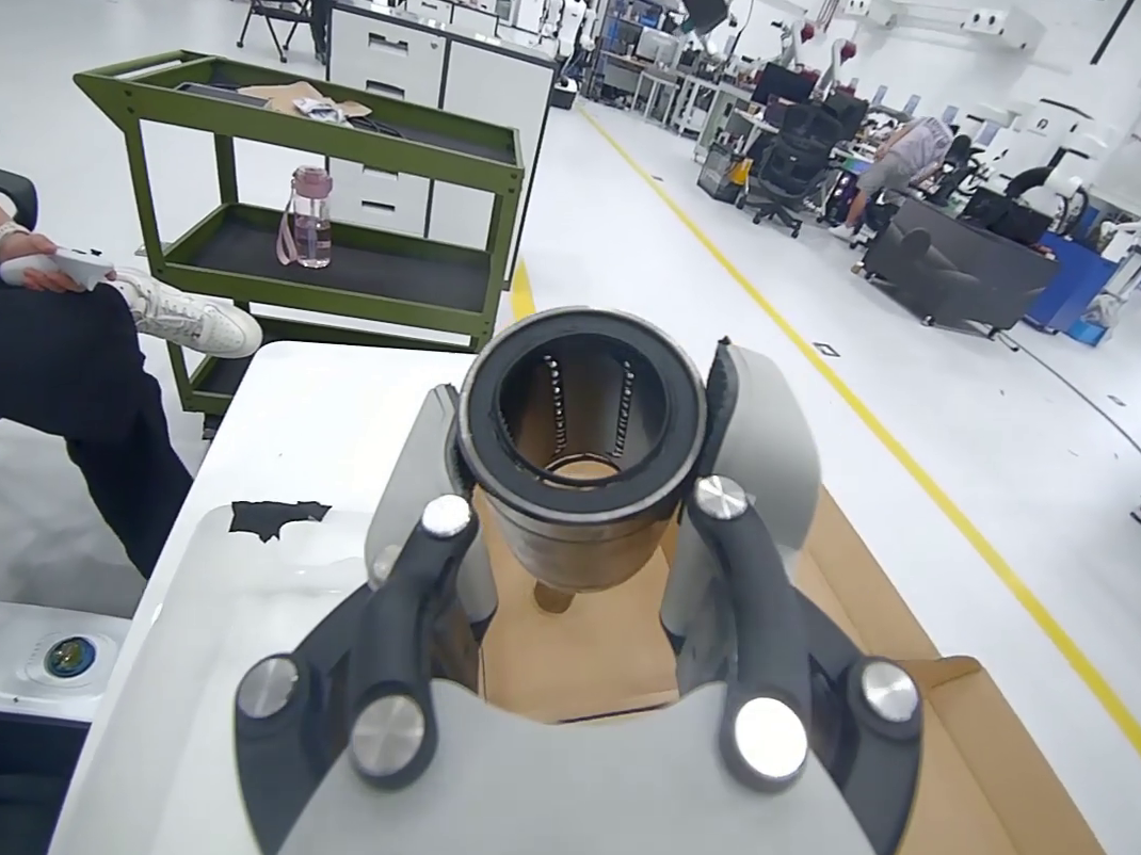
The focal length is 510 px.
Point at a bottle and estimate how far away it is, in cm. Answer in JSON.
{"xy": [308, 206], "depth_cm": 107.8}
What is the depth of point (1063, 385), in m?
2.78
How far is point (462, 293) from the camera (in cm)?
118.1
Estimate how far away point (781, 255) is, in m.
3.26
